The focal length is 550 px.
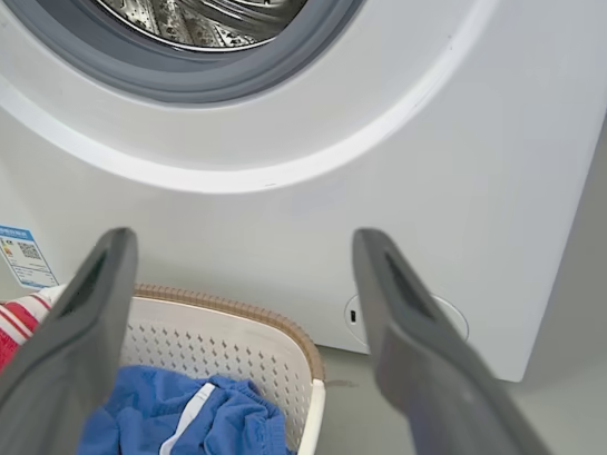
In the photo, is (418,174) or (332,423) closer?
(418,174)

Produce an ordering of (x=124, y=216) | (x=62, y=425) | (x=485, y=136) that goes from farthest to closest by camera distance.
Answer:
(x=124, y=216) → (x=485, y=136) → (x=62, y=425)

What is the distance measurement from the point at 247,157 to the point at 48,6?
0.699 ft

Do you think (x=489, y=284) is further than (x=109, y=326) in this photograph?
Yes

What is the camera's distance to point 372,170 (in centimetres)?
43.5

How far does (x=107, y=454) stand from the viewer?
0.47m

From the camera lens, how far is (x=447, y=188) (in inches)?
16.98

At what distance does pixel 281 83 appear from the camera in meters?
0.43

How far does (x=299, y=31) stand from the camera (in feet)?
1.29

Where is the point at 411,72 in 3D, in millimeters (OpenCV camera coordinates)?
(73, -108, 393)

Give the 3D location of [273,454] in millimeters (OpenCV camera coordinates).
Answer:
(-28, 194, 474)

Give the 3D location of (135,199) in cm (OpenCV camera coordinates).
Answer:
(-16.6, -2.7, 52.5)

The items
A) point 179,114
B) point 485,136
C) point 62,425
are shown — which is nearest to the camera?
point 62,425

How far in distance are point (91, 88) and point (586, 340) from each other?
0.57 metres

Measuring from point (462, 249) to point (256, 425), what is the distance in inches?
9.16

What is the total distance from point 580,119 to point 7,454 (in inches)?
15.15

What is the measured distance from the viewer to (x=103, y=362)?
0.284ft

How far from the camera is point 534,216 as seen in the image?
16.95 inches

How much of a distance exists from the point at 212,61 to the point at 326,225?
0.552 ft

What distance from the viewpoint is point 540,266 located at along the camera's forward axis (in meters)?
0.46

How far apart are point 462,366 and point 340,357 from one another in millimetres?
565

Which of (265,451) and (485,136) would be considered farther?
(265,451)

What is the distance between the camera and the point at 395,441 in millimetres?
561
